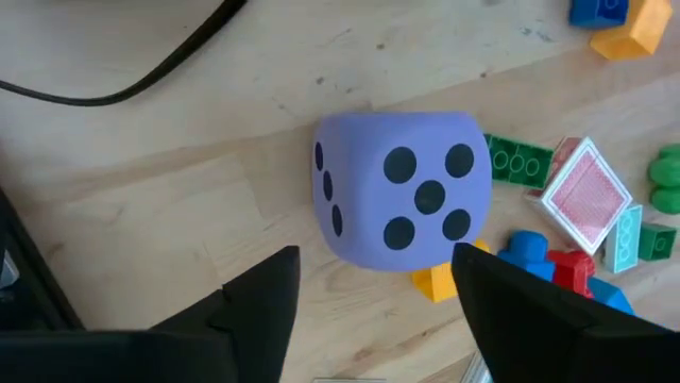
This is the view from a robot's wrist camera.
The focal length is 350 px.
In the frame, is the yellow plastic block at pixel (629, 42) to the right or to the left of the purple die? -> right
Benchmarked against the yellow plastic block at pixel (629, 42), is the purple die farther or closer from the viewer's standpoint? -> closer
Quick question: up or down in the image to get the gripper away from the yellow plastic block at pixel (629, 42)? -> down
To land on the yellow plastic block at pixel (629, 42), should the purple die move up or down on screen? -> up
